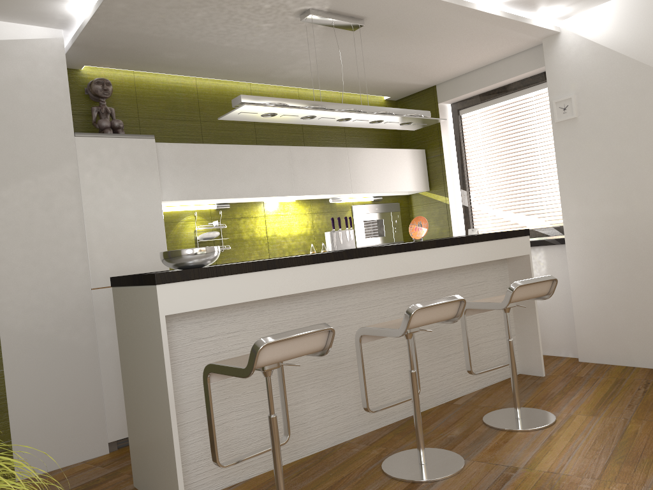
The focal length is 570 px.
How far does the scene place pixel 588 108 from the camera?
440 centimetres

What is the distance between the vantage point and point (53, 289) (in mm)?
3515

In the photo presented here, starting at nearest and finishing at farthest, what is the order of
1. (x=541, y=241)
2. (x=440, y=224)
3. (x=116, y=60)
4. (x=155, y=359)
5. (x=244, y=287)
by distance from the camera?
(x=155, y=359) → (x=244, y=287) → (x=116, y=60) → (x=541, y=241) → (x=440, y=224)

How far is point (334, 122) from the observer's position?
3.78 meters

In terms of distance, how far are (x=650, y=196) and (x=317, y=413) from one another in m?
2.87

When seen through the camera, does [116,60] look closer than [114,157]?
No

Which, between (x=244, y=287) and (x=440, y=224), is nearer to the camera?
(x=244, y=287)

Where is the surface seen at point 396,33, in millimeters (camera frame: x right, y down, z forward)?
(517, -1551, 4150)

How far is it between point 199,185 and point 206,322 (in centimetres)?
169

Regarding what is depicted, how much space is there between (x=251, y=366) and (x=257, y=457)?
1.13m

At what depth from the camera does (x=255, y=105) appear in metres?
3.13

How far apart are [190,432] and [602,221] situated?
3.42m

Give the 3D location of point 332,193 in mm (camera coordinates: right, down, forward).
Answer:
(55, -468, 5091)

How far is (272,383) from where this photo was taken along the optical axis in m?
3.10

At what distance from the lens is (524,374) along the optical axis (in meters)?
4.43

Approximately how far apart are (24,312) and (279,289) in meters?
1.66

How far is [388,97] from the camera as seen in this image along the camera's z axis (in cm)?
599

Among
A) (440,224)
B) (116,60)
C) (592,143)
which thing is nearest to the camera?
(116,60)

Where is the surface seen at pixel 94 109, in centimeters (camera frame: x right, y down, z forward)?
(-166, -97, 406)

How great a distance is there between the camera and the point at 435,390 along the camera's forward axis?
3878 mm

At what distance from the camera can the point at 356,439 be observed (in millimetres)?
3380

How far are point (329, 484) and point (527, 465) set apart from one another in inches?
38.1
